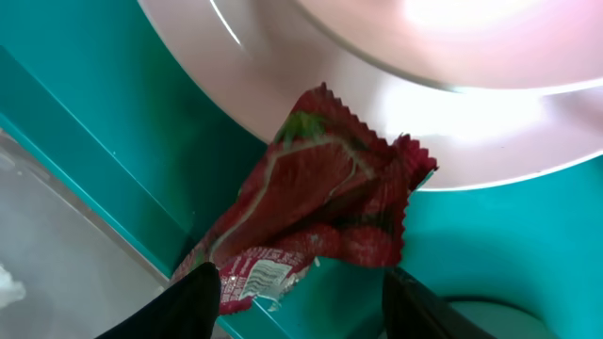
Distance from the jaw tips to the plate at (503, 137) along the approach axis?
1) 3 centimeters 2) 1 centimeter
1
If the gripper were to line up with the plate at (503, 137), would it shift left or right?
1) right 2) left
1
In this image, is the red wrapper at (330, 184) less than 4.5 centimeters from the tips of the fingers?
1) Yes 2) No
1
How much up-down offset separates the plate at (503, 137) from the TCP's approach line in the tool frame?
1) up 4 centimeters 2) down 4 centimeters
1
